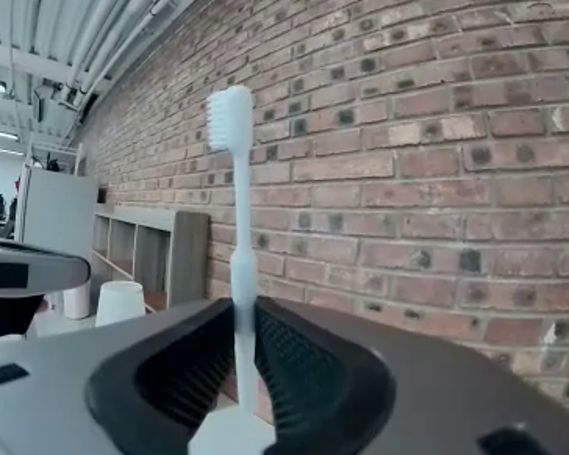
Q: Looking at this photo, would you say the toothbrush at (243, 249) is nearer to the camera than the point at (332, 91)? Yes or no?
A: yes
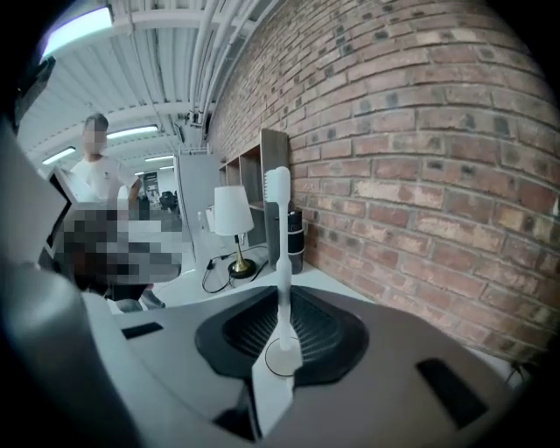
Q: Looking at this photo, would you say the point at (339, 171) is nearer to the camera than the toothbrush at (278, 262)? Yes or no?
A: no
